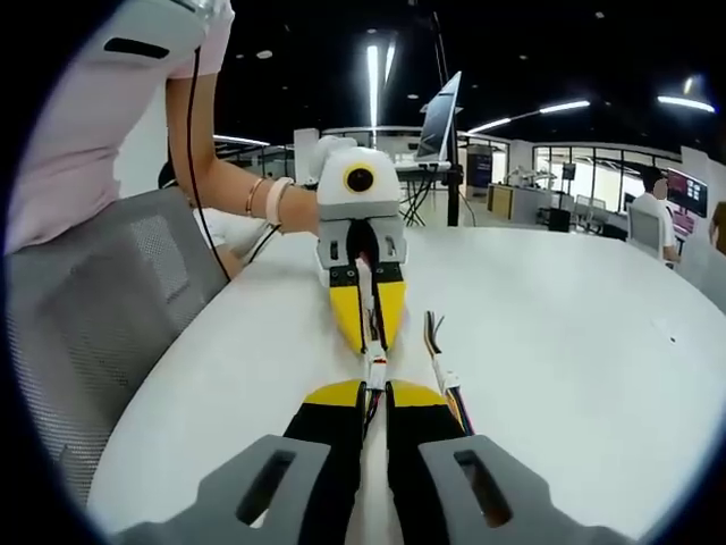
Question: Depth comparison between the spot at pixel <345, 258> and the spot at pixel <369, 89>: which is farther? Tell me briefly.
Answer: Probably the spot at pixel <369, 89>.

Question: How far back from the lens is the spot at pixel <504, 137> in feet? Tell me briefly.
Answer: 15.5 feet or so.

Question: If I'm looking through this camera, how far away is the spot at pixel <380, 317> in feet? Answer in a sentence.
Answer: It's about 0.5 feet away.

Question: Along the viewing direction, how far away is the spot at pixel <478, 131> in feet? Answer in a sentence.
Answer: I'd say 15.6 feet.

Question: what depth is the spot at pixel <437, 139> at
Answer in feet. Answer in a sentence.
Answer: The spot at pixel <437, 139> sits about 1.7 feet away.

Question: What is the depth value of the spot at pixel <483, 182> in feet? Tell me briefly.
Answer: Somewhere near 16.4 feet.

Question: What's the distance between the spot at pixel <369, 89> and the spot at pixel <478, 131> in feet? Answer in a sentence.
Answer: I get 10.1 feet.

